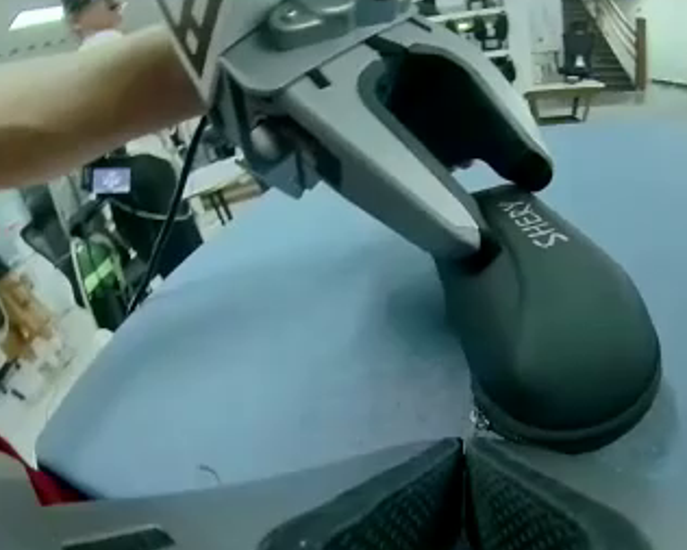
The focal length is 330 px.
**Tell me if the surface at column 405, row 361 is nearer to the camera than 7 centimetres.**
no

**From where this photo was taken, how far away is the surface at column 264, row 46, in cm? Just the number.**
11

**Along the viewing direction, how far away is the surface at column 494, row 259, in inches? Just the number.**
4

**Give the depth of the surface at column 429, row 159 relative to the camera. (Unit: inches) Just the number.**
5

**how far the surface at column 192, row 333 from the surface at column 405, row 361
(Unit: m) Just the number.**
0.19

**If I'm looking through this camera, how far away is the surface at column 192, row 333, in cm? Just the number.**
27

